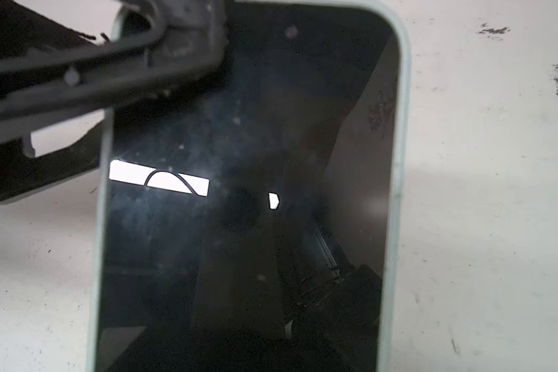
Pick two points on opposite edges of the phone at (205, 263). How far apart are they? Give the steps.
True size ≈ 7.1 cm
Opposite edges: (99, 256), (394, 278)
Apparent size = √((394 − 99)² + (278 − 256)²) = 296 px
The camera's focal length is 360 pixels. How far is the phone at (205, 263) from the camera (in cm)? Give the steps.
Depth = focal length × true size / apparent size = 360 × 7.1 / 296 = 8.6 cm
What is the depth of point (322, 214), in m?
0.085
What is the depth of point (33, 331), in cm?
25.5
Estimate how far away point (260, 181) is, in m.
0.085
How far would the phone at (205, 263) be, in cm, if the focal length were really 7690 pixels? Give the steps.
Depth = focal length × true size / apparent size = 7690 × 7.1 / 296 = 184.5 cm
